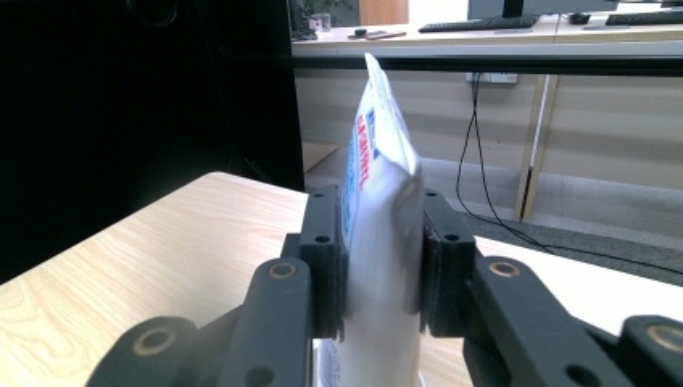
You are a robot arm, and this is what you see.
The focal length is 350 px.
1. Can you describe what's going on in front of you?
My black gripper is holding a white plastic package with blue and red printing upright between its two jaws, over a light wood-grain table. Behind it there's a large black surface on the left, and a desk with keyboards on top in the background. Dark cables hang down from under that desk to the floor.
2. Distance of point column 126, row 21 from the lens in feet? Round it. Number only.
4
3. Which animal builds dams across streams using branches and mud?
Beavers build dams across streams with branches and mud.
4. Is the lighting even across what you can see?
No, the table and desk are brightly lit, while the left side is almost completely black.
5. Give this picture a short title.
Gripper Holding a White Package
